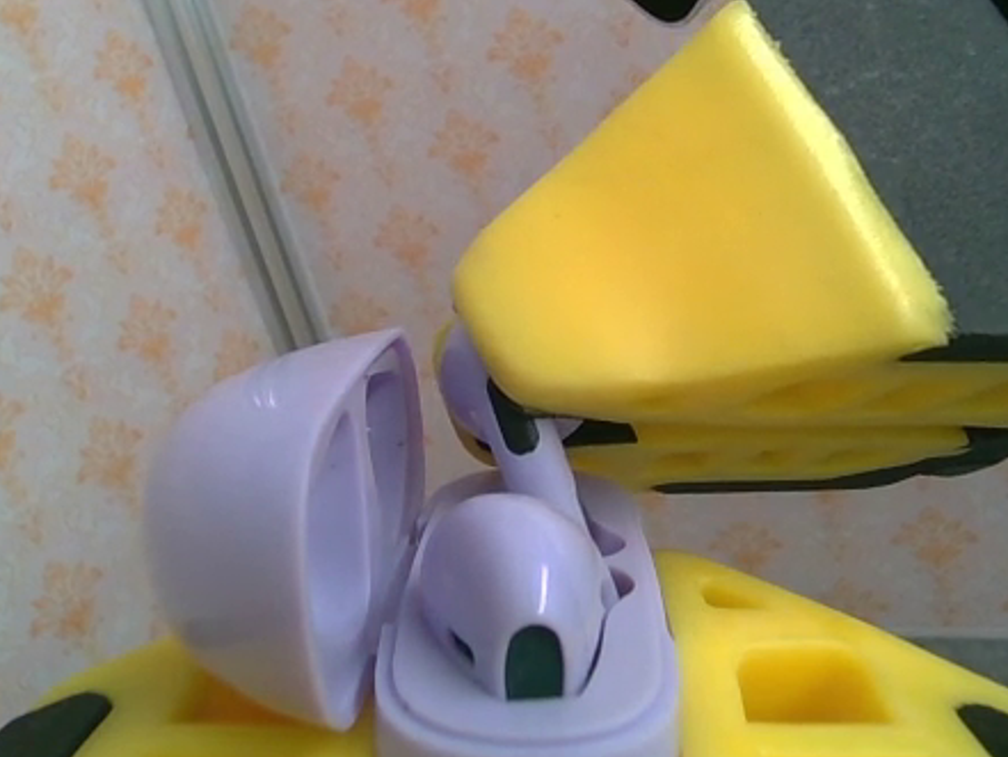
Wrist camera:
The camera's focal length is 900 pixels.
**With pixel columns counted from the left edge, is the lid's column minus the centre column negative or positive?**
negative

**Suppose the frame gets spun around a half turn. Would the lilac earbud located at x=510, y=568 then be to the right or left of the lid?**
left

